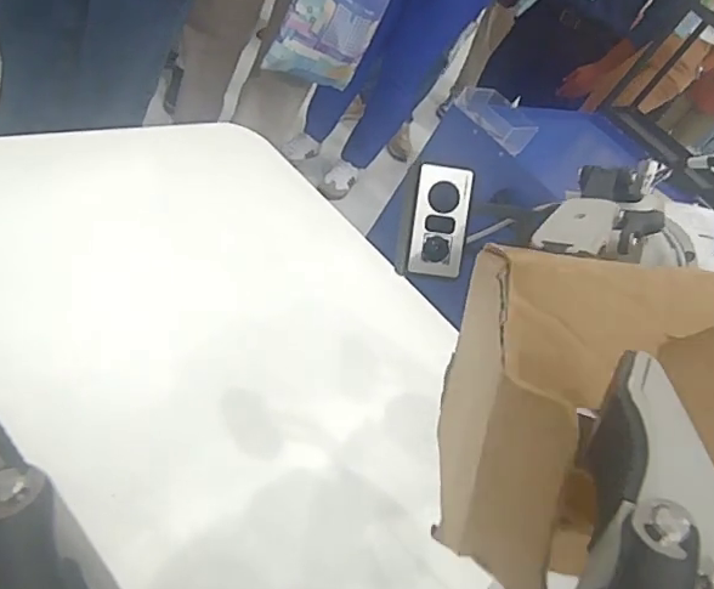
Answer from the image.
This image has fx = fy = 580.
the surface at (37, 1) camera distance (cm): 108.7
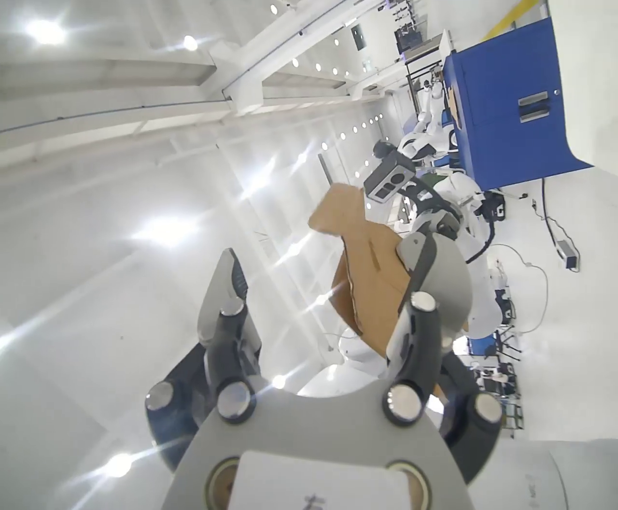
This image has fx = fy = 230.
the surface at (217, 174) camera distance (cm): 409.3
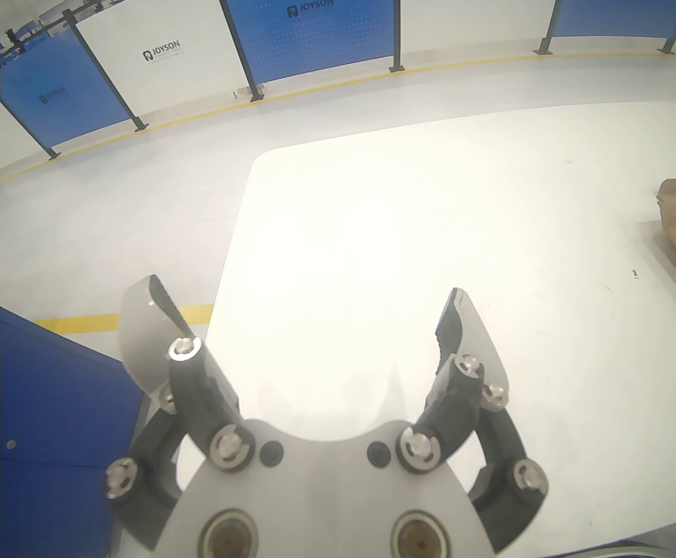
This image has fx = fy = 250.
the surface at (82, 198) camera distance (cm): 212.1
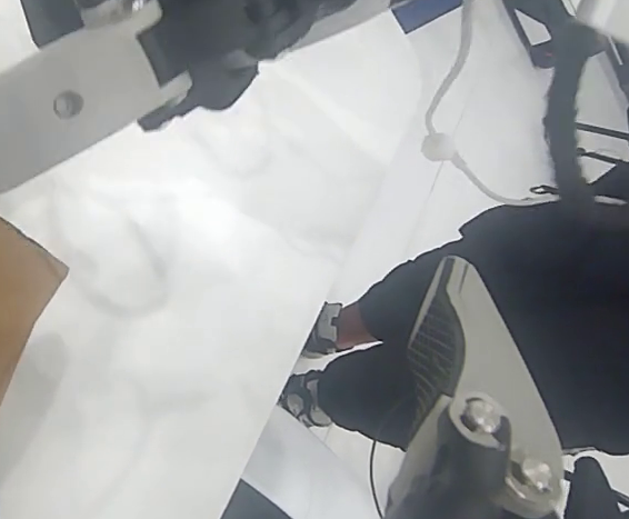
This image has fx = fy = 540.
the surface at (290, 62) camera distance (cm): 39.2
